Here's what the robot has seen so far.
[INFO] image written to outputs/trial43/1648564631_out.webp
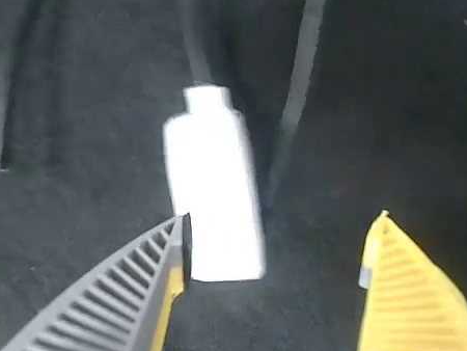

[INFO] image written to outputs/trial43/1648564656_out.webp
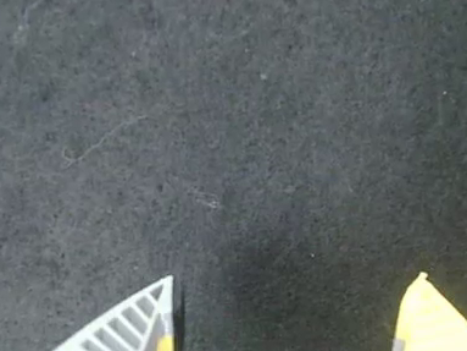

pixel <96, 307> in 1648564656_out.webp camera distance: 0.143m.
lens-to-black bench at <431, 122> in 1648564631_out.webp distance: 0.155m.
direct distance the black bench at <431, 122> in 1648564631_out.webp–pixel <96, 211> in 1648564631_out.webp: 0.117m.
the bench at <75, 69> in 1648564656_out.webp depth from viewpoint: 0.142m.
